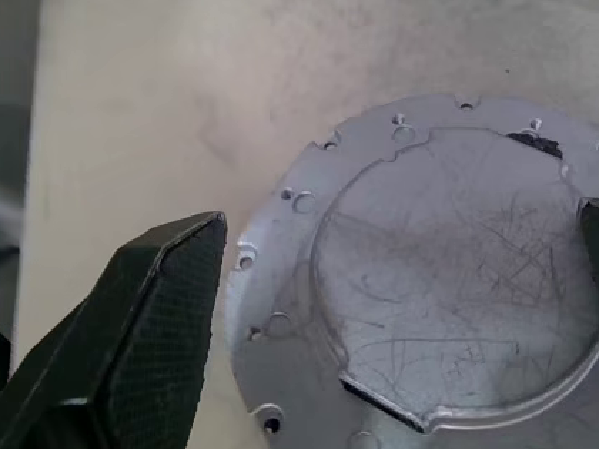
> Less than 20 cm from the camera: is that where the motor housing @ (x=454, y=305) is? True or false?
true
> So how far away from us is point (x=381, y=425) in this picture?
8.8 cm
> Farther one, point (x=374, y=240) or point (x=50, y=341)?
point (x=374, y=240)
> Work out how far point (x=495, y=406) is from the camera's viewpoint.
8.6 cm
